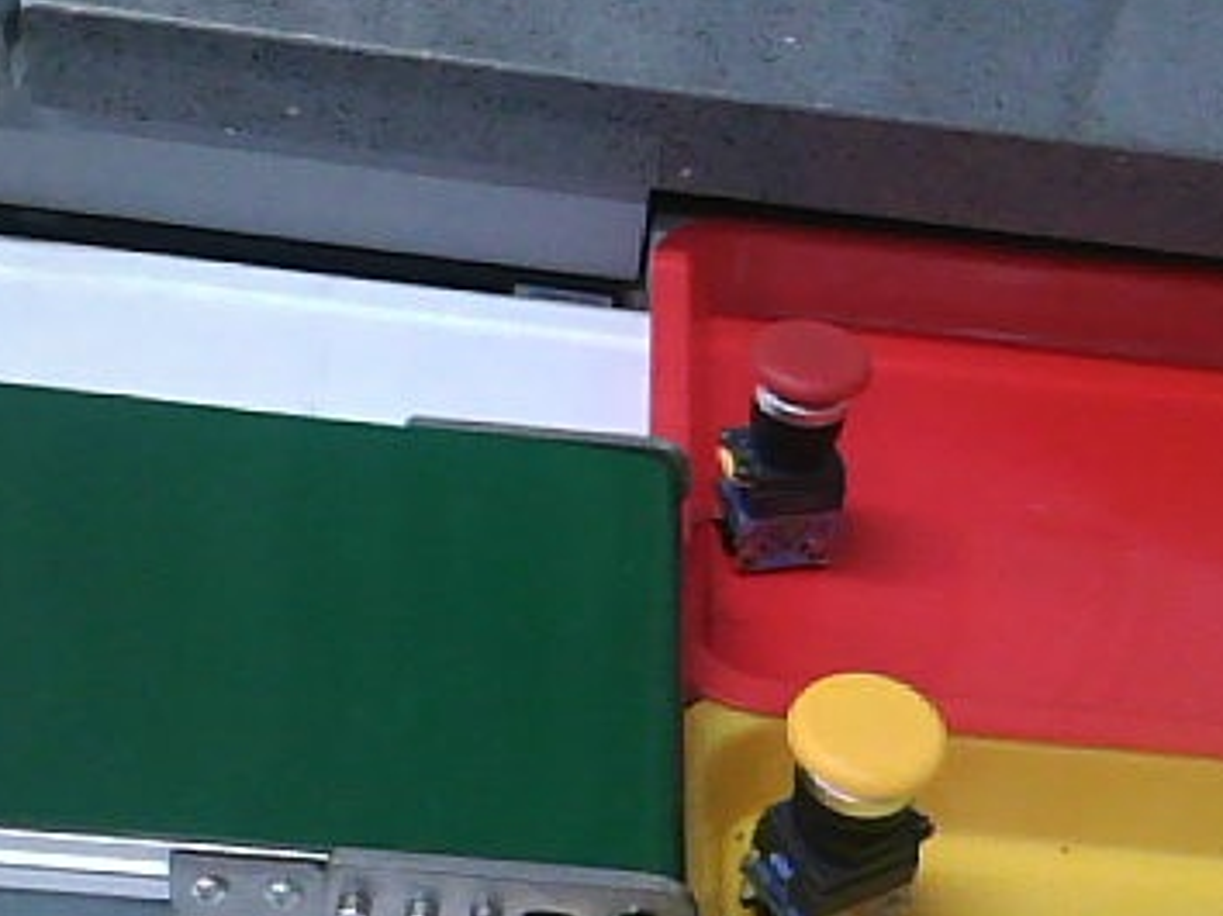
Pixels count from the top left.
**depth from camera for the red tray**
587 millimetres

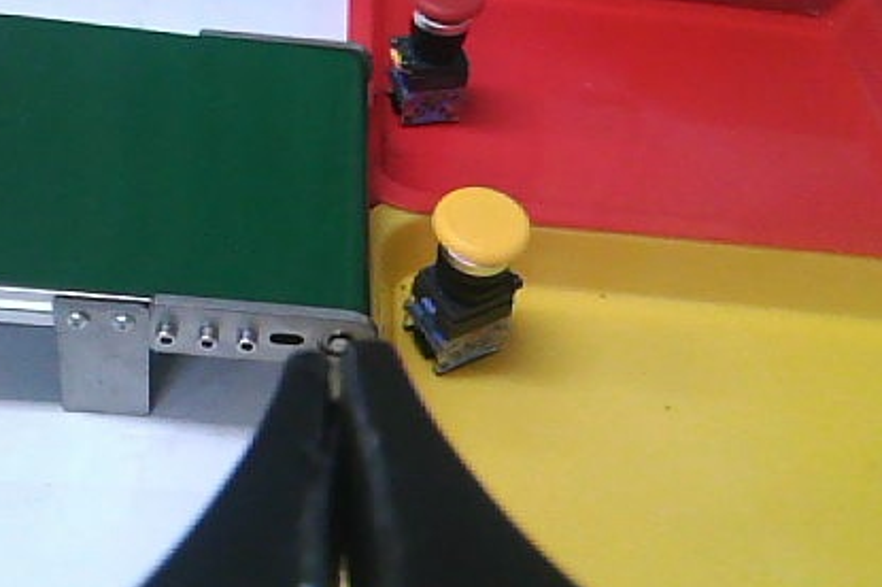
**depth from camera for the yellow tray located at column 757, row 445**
425 millimetres

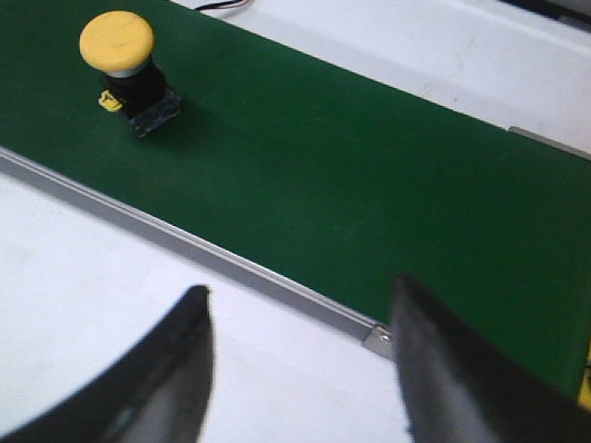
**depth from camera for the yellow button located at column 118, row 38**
290 millimetres

